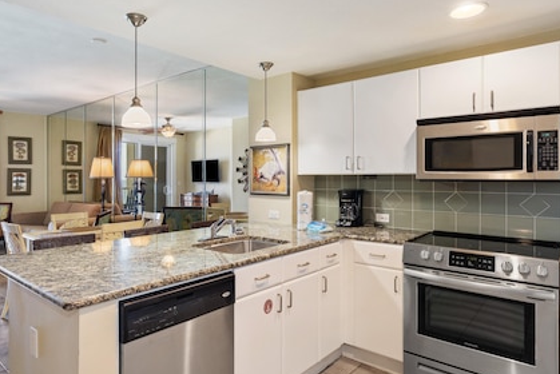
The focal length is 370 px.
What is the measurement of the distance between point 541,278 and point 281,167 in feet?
6.82

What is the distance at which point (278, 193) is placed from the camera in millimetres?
3542

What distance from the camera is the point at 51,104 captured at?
19.6ft

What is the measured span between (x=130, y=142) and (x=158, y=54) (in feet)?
9.00

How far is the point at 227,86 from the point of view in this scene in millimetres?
4418

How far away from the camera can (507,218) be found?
2847mm

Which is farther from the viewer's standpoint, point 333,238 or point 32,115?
point 32,115

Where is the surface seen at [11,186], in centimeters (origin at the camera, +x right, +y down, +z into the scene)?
(-515, -1, 659)

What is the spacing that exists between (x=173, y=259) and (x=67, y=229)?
2552 millimetres

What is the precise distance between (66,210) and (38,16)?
4553mm

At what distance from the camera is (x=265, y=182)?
3645 millimetres

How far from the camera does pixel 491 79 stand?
8.48ft

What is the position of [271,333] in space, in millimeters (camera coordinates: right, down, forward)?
(-57, 849, 2164)

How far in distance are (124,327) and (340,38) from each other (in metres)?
2.31

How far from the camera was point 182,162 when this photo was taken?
5.48 meters

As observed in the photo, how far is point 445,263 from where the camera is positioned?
7.84ft

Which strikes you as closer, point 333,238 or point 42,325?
point 42,325

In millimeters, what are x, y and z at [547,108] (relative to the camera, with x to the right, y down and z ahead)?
(1575, -468, 2381)

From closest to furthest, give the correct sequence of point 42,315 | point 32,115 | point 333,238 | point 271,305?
point 42,315 → point 271,305 → point 333,238 → point 32,115

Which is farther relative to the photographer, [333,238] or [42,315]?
[333,238]

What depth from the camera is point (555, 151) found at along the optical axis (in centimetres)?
236

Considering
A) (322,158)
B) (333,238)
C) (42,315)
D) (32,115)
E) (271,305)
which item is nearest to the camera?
(42,315)

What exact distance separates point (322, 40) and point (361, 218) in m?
1.54
